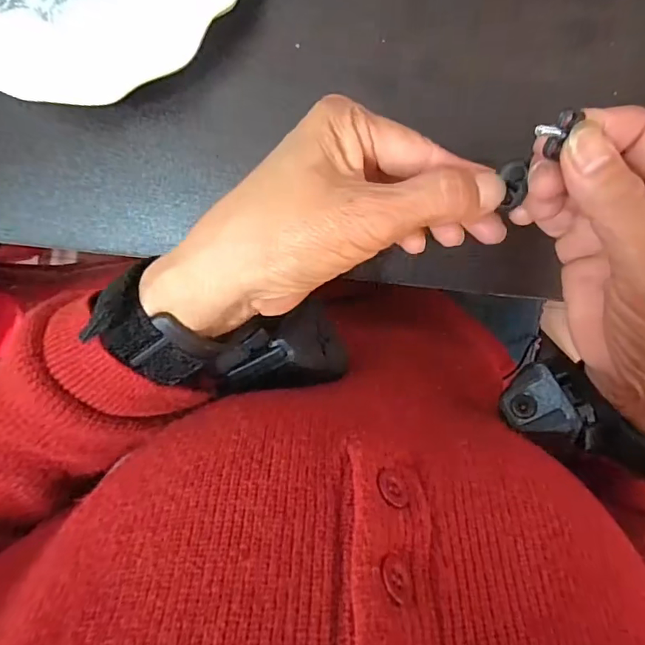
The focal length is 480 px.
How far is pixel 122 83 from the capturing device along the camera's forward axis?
10.00 inches

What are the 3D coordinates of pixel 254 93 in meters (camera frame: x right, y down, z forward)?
(-0.039, -0.138, 0.276)

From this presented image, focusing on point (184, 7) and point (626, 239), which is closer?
point (626, 239)

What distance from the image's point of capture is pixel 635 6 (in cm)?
23.5

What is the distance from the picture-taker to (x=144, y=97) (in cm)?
27.0

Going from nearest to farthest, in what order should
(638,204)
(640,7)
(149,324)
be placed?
(638,204) < (149,324) < (640,7)

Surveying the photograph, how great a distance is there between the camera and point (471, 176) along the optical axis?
16.9cm

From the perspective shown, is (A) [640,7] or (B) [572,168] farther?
(A) [640,7]

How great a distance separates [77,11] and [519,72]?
250 mm

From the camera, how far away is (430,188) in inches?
6.38

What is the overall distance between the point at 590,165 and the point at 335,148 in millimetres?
90

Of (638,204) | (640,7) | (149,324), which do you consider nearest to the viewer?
(638,204)

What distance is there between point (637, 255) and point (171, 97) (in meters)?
0.25

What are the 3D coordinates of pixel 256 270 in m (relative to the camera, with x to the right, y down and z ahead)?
(-0.022, -0.019, 0.168)

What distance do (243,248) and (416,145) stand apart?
7.8 cm

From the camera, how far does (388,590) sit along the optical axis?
139mm

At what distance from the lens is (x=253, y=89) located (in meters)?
0.28

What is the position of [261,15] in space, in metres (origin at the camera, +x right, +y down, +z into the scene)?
(-0.034, -0.176, 0.260)

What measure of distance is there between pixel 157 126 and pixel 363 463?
230 mm

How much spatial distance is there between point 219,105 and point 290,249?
6.48 inches

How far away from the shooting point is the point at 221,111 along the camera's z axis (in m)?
0.28

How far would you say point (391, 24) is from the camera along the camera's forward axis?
0.25m

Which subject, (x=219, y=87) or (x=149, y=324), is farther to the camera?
(x=219, y=87)
